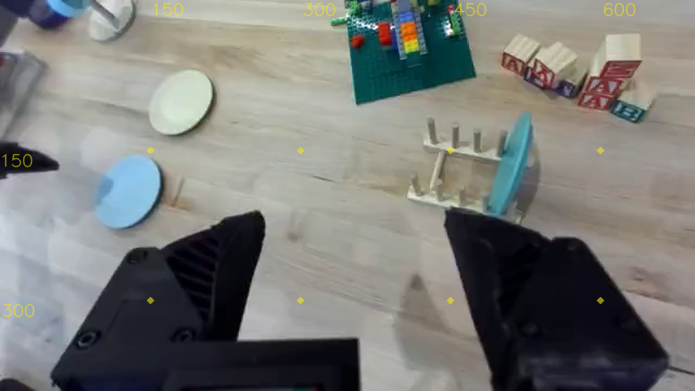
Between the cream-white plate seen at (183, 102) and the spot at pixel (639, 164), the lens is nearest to the spot at pixel (639, 164).
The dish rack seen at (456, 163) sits 48 centimetres from the camera.
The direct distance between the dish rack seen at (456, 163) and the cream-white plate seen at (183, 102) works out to 43 centimetres.
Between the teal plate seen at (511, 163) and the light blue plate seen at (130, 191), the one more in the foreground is the teal plate.
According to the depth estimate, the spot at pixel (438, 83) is 52 centimetres from the camera.
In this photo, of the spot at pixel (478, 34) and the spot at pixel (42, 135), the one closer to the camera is the spot at pixel (478, 34).
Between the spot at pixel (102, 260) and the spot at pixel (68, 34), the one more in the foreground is the spot at pixel (102, 260).
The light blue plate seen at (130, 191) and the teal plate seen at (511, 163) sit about 54 centimetres from each other.
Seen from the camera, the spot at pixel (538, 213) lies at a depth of 43 centimetres.
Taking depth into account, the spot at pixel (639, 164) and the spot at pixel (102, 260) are 70 centimetres apart.
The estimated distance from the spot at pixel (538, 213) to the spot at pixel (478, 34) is 25 centimetres.
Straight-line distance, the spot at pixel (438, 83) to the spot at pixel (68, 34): 74 centimetres.
